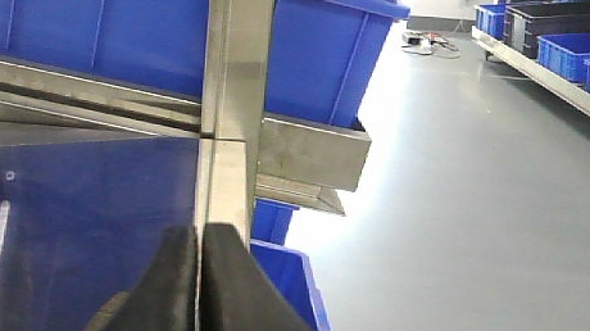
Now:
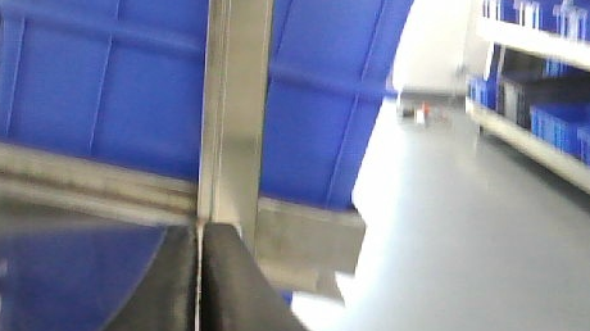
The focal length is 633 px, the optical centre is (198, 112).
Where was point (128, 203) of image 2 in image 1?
[131, 118]
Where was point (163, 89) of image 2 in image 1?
[166, 2]
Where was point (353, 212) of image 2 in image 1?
[358, 127]
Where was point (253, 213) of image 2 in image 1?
[257, 131]
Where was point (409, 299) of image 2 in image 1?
[407, 221]
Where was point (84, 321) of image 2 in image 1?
[87, 226]
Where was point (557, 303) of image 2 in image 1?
[552, 226]
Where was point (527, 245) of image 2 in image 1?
[526, 171]
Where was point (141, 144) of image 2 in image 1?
[144, 59]
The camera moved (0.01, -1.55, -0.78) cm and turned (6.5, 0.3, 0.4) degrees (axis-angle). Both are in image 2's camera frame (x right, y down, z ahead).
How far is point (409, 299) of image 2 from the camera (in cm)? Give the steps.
Same point in image 1: (407, 221)
Lens distortion: small
Without the rotation = (407, 221) rotated by (-6.5, -0.3, -0.4) degrees = (410, 295)
Shift in y = 295 - 299 = -4 px, too small to triangulate
Depth by eye ≈ 233.2 cm
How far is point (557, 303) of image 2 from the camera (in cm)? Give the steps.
Same point in image 1: (552, 226)
Lens distortion: small
Without the rotation = (552, 226) rotated by (-6.5, -0.3, -0.4) degrees = (558, 299)
Shift in y = 299 - 303 = -4 px, too small to triangulate
Depth by eye ≈ 235.9 cm
